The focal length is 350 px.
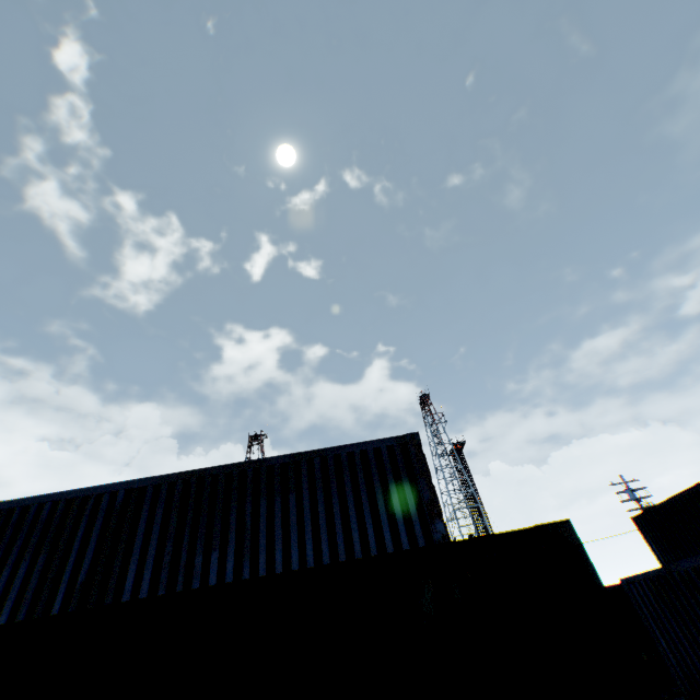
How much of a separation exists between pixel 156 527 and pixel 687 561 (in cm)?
1258

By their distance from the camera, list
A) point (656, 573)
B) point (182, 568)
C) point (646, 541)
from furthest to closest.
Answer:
point (646, 541), point (656, 573), point (182, 568)

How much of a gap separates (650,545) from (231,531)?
23752 mm

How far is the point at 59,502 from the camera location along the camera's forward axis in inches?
290

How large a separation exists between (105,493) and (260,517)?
346 centimetres

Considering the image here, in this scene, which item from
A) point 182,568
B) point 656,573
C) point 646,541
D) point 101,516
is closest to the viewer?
point 182,568

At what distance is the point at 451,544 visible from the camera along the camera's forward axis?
273 cm

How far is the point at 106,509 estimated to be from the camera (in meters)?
7.21

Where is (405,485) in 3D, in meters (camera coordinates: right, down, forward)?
(1.14, 2.78, 7.20)

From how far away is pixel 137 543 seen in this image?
6.76 m

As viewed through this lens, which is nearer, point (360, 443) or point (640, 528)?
point (360, 443)

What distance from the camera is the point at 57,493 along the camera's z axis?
7.46 metres

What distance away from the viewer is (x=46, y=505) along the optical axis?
24.0 ft

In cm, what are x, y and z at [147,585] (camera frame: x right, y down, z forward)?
(-365, 424, 629)

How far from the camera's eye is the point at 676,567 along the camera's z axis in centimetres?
913

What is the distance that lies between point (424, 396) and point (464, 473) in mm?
15078

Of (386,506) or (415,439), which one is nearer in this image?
(386,506)

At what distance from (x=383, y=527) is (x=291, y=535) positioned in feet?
5.79

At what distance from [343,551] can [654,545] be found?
2207 centimetres

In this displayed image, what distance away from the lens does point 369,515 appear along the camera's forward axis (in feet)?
22.5

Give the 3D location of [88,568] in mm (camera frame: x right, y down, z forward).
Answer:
(-4885, 4069, 6527)

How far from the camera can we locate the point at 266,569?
636cm
